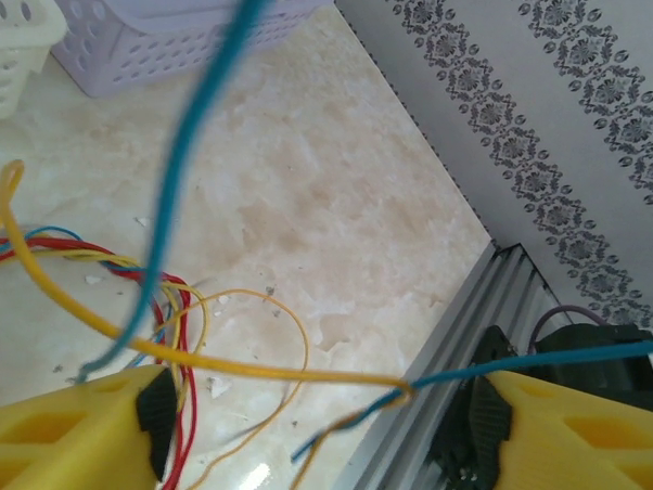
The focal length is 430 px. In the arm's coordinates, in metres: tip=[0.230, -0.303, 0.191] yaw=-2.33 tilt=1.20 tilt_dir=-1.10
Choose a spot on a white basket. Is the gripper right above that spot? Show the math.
White basket: at (37, 15)
Spot straight below the gripper: (88, 464)
Error right in the picture ≈ -0.101 m
Error up in the picture ≈ 0.176 m
Picture right, in the arm's axes = (cos(yaw), sin(yaw)) = (cos(-2.33), sin(-2.33)) = (-0.688, -0.725)
Picture up, in the arm's axes = (-sin(yaw), cos(yaw)) = (0.725, -0.688)
Move = error right * picture right + error up * picture up = -0.101 * (-0.688, -0.725) + 0.176 * (0.725, -0.688) = (0.197, -0.048) m
Goal = tip + move = (0.230, -0.303) + (0.197, -0.048) = (0.427, -0.351) m
Length of the move = sqrt(0.197^2 + (-0.048)^2) = 0.203 m
Lined up (within 0.02 m)? 0.203 >= 0.02, so no
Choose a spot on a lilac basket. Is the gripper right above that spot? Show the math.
Lilac basket: at (145, 26)
Spot straight below the gripper: (88, 464)
Error right in the picture ≈ -0.058 m (as if seen from straight overhead; perspective puts the point's pixel right of the landing spot)
Error up in the picture ≈ 0.205 m
Picture right, in the arm's axes = (cos(yaw), sin(yaw)) = (cos(-2.33), sin(-2.33)) = (-0.688, -0.725)
Picture up, in the arm's axes = (-sin(yaw), cos(yaw)) = (0.725, -0.688)
Move = error right * picture right + error up * picture up = -0.058 * (-0.688, -0.725) + 0.205 * (0.725, -0.688) = (0.189, -0.099) m
Goal = tip + move = (0.230, -0.303) + (0.189, -0.099) = (0.419, -0.402) m
Length of the move = sqrt(0.189^2 + (-0.099)^2) = 0.213 m
Lined up (within 0.02 m)? 0.213 >= 0.02, so no
